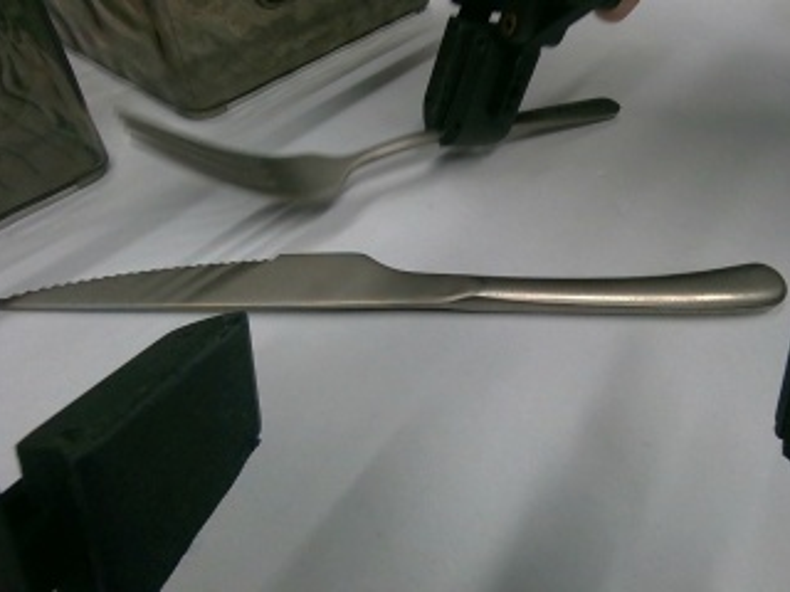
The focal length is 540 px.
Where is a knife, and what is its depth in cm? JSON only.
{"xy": [322, 279], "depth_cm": 15.7}
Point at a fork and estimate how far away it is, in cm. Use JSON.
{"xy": [307, 178], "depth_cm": 18.3}
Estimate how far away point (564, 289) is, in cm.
16.5
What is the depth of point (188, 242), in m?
0.162
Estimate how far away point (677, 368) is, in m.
0.159
